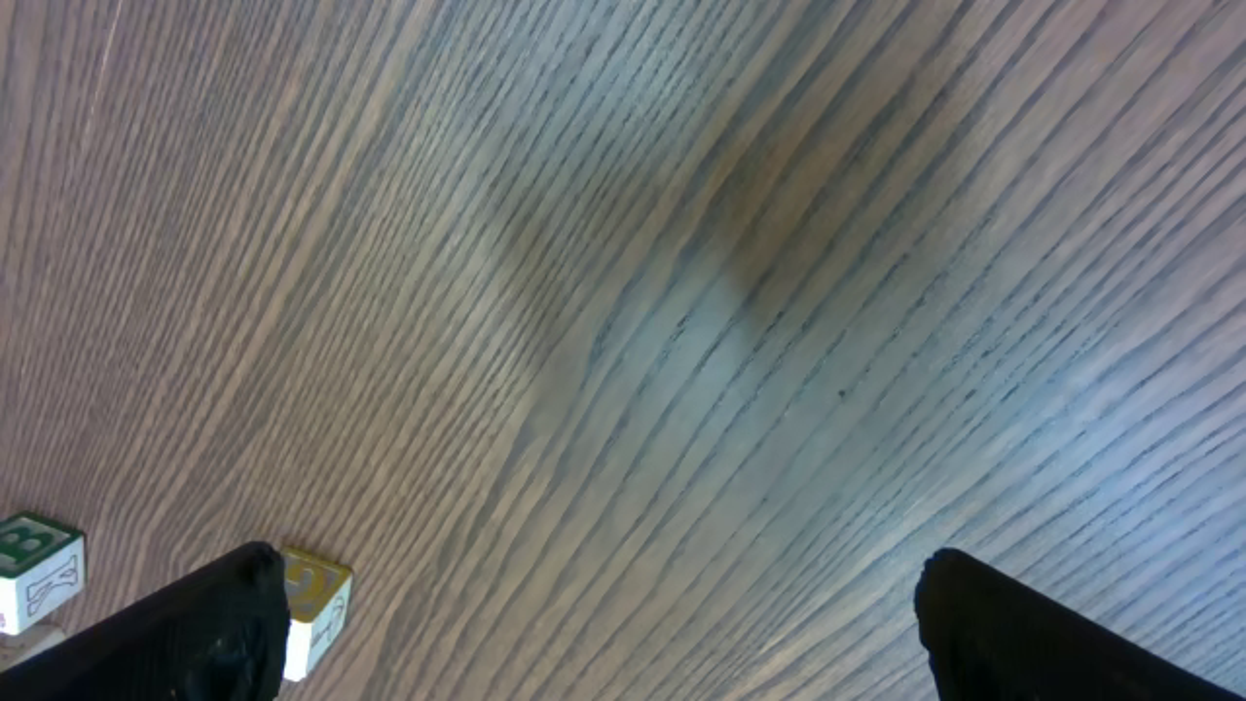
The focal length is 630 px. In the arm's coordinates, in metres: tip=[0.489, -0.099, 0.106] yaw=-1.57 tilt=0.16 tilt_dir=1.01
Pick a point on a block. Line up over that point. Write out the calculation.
Block: at (41, 544)
Going straight down, the gripper lands at: (665, 342)
Error right in the picture: about -0.252 m
Error up in the picture: about -0.100 m
Picture right, in the arm's axes = (cos(yaw), sin(yaw)) = (cos(-1.57), sin(-1.57)) = (0.001, -1.000)
Picture up, in the arm's axes = (-sin(yaw), cos(yaw)) = (1.000, 0.001)
Move = error right * picture right + error up * picture up = -0.252 * (0.001, -1.000) + (-0.100) * (1.000, 0.001) = (-0.100, 0.252) m
Target = tip + move = (0.489, -0.099) + (-0.100, 0.252) = (0.389, 0.153) m
Distance to move = sqrt((-0.100)^2 + 0.252^2) = 0.271 m
Lined up already (within 0.02 m)? 0.271 >= 0.02, so no
